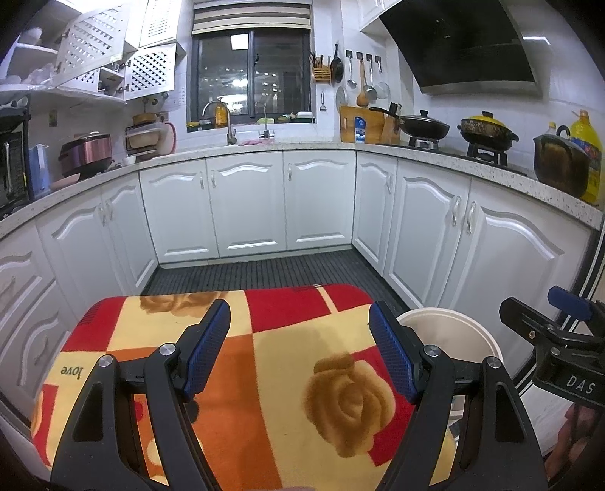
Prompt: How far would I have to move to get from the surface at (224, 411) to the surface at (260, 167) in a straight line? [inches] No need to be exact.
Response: Around 50 inches.

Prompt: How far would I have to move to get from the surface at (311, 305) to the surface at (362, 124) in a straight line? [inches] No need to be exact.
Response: Around 60 inches.

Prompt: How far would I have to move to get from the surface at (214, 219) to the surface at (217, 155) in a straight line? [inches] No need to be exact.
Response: Around 15 inches.

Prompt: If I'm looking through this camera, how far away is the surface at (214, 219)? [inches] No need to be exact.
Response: I'd say 54 inches.

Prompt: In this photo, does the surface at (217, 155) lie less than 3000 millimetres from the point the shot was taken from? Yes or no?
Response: yes

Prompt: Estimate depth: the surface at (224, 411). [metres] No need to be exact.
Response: About 0.20 metres.

